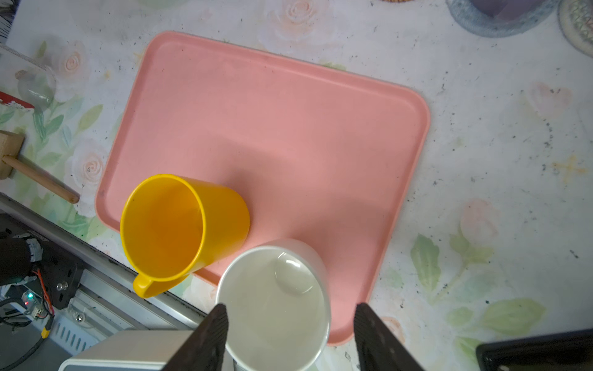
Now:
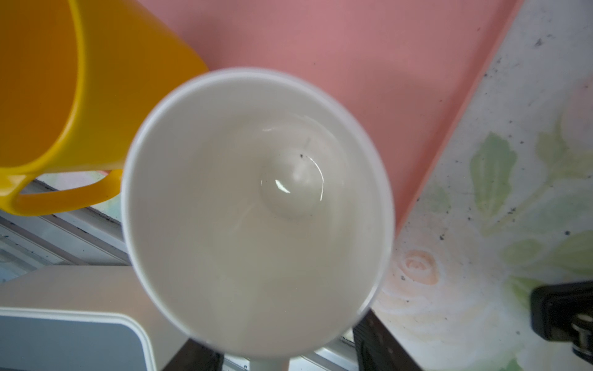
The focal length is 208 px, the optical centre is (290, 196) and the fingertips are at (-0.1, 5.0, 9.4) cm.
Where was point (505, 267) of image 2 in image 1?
[451, 329]
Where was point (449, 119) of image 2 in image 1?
[389, 227]
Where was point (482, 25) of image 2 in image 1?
[399, 175]
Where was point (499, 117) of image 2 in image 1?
[422, 224]
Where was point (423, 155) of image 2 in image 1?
[378, 249]
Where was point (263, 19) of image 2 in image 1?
[275, 173]
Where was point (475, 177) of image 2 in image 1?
[416, 263]
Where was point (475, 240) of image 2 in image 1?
[425, 308]
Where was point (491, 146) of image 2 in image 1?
[421, 242]
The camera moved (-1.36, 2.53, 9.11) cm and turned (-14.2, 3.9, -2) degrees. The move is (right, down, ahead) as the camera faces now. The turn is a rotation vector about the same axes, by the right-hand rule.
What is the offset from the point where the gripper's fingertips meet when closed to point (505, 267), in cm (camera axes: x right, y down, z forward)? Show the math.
Same point in image 1: (451, 329)
Lens distortion: small
Without the rotation = (451, 329) rotated by (14.2, -3.9, 2) degrees = (410, 265)
Shift in x = 410 − 505 = -95 px
Pixels from centre = 410 − 290 = 120 px
Depth = (focal length × move right − pixels from centre × move ahead) ÷ shift = (208 × (-1.36) − 120 × 9.11) ÷ (-95) = (-282.88 − 1093.2) ÷ (-95) = -1376.08 ÷ (-95) = 14.5 cm
Right of the camera ≈ 15.1 cm
Down from the camera ≈ 4.6 cm
Offset = (right, down, depth) − fingertips = (15.1, 4.6, 14.5) − (-0.1, 5.0, 9.4) = (15.2, -0.4, 5.1) cm
Between the fingers? no
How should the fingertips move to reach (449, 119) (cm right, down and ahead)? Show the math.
Same point in image 1: (389, 227)
Lens distortion: small
Without the rotation = (389, 227) rotated by (14.2, -3.9, 2) degrees = (371, 178)
Shift in x = 371 − 449 = -78 px
Pixels from centre = 371 − 290 = 81 px
Depth = (focal length × move right − pixels from centre × move ahead) ÷ shift = (208 × (-1.36) − 81 × 9.11) ÷ (-78) = (-282.88 − 737.91) ÷ (-78) = -1020.79 ÷ (-78) = 13.1 cm
Right of the camera ≈ 10.0 cm
Down from the camera ≈ -4.6 cm
Offset = (right, down, depth) − fingertips = (10.0, -4.6, 13.1) − (-0.1, 5.0, 9.4) = (10.1, -9.6, 3.7) cm
Between the fingers? no
